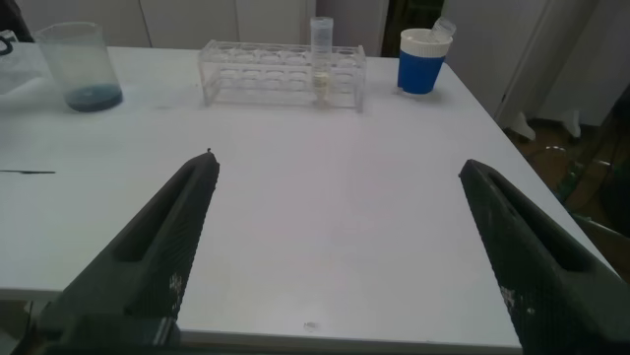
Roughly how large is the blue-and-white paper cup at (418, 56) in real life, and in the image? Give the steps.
Real size ≈ 9.8 cm
Endpoints: (405, 91), (429, 30)
Size in pixels = √((429 - 405)² + (91 - 30)²) = 66 px
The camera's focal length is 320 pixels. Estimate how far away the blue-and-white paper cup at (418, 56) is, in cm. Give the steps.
Distance = focal length × real size / size in pixels = 320 × 9.8 / 66 = 47.5 cm
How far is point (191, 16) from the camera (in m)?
1.303
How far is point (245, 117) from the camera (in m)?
0.458
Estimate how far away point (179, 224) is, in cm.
8.7
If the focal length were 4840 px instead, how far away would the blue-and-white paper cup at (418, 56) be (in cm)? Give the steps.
Distance = focal length × real size / size in pixels = 4840 × 9.8 / 66 = 718.7 cm
